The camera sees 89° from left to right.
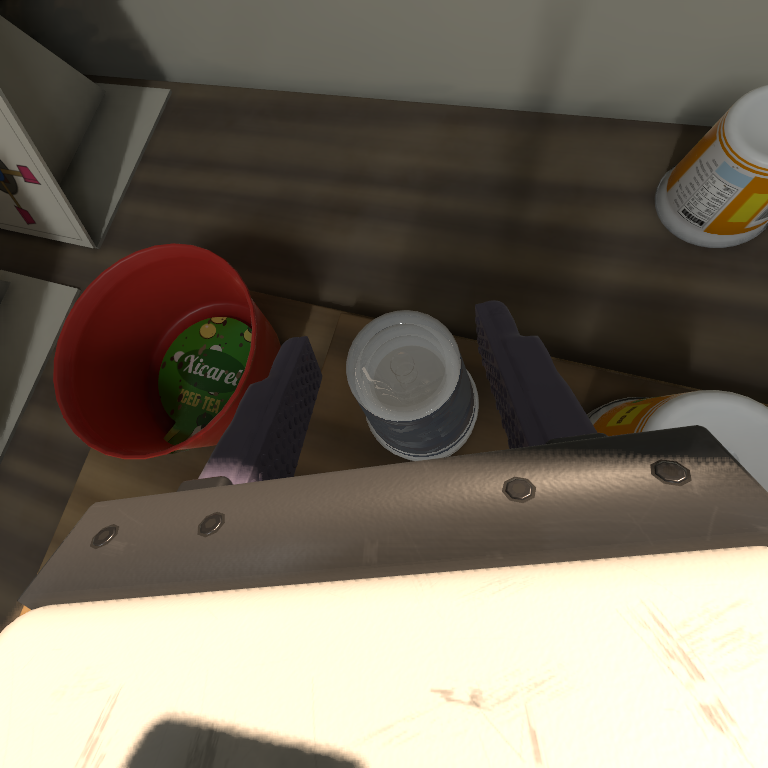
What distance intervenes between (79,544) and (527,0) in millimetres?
406

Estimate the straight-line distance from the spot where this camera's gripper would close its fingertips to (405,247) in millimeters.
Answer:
200

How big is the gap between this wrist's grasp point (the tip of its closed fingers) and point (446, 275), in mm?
183

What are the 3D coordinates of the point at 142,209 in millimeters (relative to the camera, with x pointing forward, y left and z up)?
(386, 240, 173)

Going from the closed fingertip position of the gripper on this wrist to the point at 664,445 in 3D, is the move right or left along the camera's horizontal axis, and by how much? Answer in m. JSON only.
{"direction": "right", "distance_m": 0.038}

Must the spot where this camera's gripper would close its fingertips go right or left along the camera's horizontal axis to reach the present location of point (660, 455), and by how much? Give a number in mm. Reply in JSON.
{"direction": "right", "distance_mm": 37}

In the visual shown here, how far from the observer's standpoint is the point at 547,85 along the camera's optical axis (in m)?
0.34

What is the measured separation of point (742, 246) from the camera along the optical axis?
0.915 feet

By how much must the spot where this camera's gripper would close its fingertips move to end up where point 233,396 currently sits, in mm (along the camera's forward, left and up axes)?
(80, 93, -24)

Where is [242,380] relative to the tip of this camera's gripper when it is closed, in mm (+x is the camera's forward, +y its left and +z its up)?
(81, 89, -14)

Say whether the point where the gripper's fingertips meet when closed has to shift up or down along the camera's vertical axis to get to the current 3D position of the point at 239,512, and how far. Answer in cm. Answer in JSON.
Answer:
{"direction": "down", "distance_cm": 3.8}

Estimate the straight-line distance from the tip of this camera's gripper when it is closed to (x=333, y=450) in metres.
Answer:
0.14

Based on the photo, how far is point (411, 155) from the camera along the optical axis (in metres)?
0.34

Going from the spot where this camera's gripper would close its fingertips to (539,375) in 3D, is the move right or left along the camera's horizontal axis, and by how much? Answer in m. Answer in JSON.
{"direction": "right", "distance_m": 0.036}

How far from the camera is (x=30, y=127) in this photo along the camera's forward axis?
0.38 metres

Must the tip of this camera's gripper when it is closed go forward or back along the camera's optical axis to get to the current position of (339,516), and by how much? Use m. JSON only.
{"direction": "back", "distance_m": 0.091}

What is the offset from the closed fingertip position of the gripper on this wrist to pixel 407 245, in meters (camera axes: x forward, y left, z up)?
(0.174, -0.016, 0.100)

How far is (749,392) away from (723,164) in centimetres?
14.5

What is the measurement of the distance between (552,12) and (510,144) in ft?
0.28

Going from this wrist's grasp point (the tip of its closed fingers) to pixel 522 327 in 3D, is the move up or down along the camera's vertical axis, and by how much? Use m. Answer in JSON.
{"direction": "up", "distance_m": 0.026}
